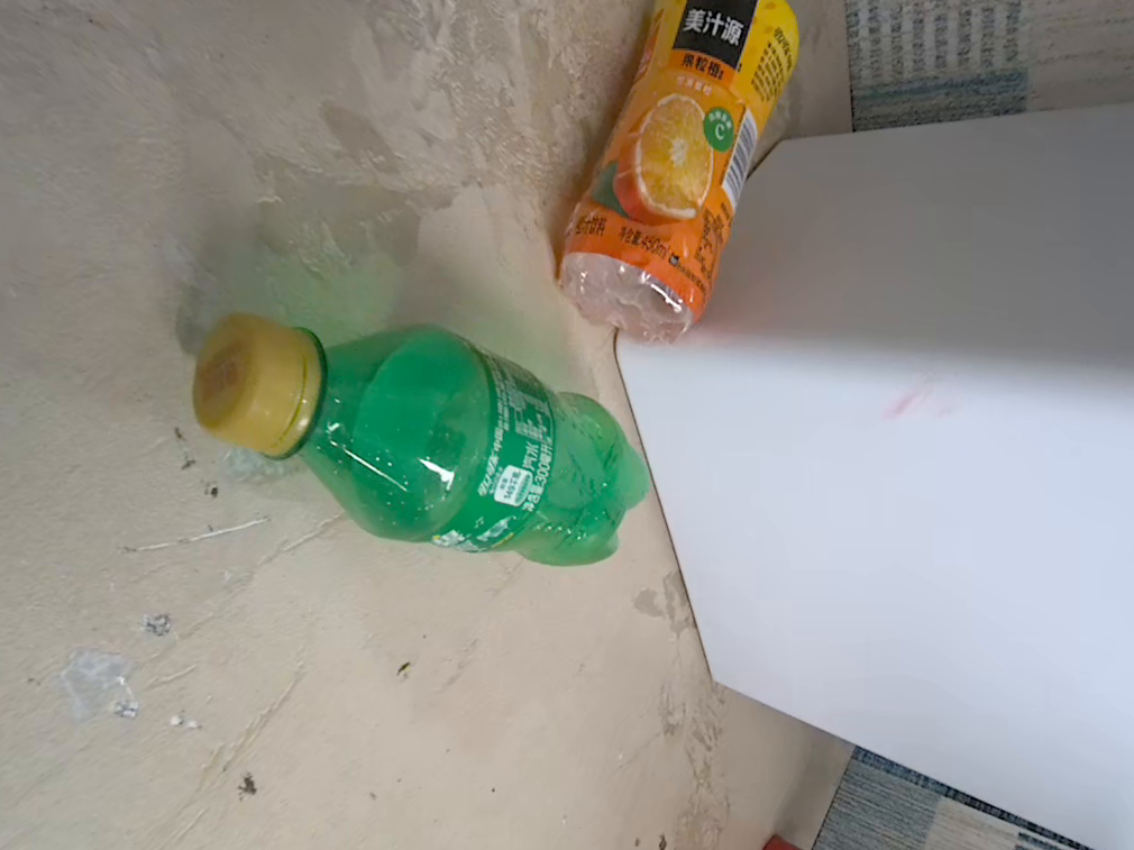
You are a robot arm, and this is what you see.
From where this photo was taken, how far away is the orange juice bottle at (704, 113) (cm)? That's 28.3 cm.
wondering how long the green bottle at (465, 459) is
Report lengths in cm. Approximately 14.4 cm.
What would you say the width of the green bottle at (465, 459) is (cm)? Close to 5.8 cm.
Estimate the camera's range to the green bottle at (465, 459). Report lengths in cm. 21.1 cm.
